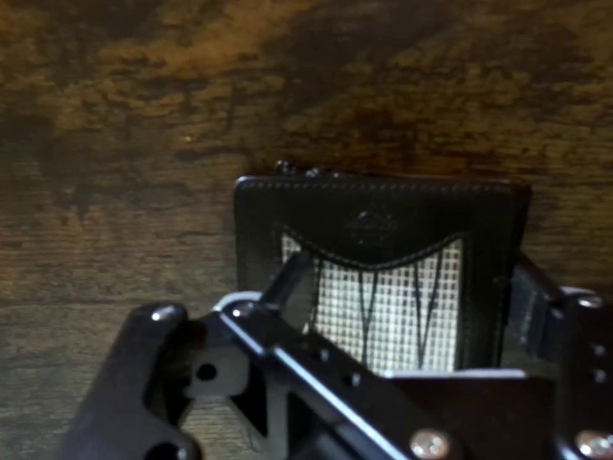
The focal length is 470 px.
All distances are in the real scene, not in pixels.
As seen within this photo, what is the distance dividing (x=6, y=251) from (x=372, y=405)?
166 millimetres

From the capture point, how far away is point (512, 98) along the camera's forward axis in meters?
0.157

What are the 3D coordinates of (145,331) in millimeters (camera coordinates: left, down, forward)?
(36, 23, 106)

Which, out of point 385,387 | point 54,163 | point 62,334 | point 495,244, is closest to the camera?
point 385,387

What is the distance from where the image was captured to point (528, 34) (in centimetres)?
15.1

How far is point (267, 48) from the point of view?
156 mm

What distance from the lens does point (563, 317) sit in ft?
0.374

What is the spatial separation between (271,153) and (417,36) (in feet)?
0.204

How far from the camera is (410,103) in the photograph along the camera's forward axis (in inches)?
6.27

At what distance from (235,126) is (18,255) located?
100 millimetres

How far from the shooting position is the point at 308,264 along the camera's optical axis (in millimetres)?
147

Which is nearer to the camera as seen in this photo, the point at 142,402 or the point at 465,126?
the point at 142,402

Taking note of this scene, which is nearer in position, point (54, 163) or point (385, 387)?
point (385, 387)

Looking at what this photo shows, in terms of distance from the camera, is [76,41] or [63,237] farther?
[63,237]

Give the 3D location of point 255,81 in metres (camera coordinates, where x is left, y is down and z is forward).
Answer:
(0.017, -0.050, 0.160)

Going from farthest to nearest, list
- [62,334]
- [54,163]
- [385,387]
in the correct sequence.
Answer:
1. [62,334]
2. [54,163]
3. [385,387]

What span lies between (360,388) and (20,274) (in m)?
0.160

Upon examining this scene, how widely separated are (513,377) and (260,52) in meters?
0.123

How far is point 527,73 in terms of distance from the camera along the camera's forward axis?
15.5 cm

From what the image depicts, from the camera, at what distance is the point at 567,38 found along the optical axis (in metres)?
0.151

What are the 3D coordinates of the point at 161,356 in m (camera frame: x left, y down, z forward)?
(0.030, 0.027, 0.099)

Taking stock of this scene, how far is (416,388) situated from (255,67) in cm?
11.9

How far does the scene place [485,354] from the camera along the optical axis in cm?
16.1
